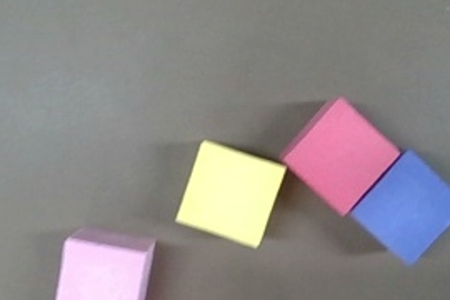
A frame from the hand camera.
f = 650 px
Grasp planning: width of the pink block @ (337,154)?
Answer: 0.063 m.
need width of the blue block @ (412,207)
Answer: 0.062 m.
What would you say the width of the yellow block @ (230,192) is?
Answer: 0.063 m.
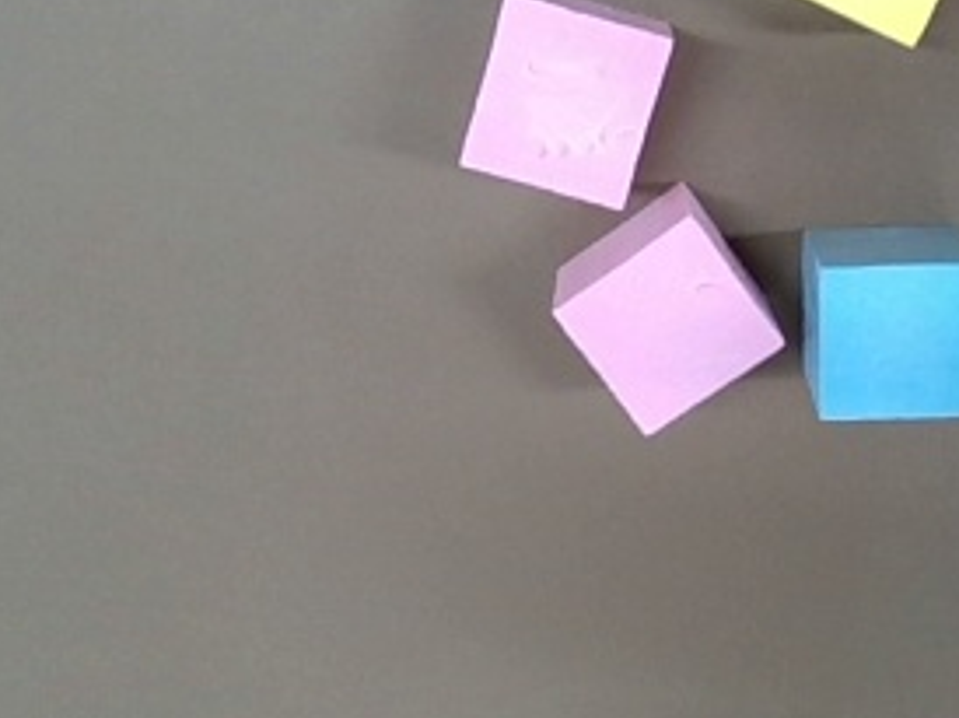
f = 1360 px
Grasp planning: width of the matt pink foam cube @ (575,68)?
Answer: 0.059 m.
